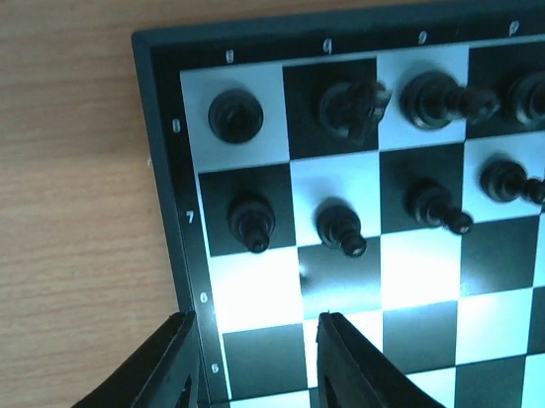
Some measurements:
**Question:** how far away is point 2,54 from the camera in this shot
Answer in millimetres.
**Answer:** approx. 127 mm

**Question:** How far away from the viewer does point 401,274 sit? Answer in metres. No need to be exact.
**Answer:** approx. 0.15 m

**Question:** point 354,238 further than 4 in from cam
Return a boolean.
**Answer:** true

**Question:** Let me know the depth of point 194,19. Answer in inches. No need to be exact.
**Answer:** approx. 5 in

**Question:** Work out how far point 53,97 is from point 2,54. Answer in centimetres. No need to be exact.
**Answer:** approx. 2 cm

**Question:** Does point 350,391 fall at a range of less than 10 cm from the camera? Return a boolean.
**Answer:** true

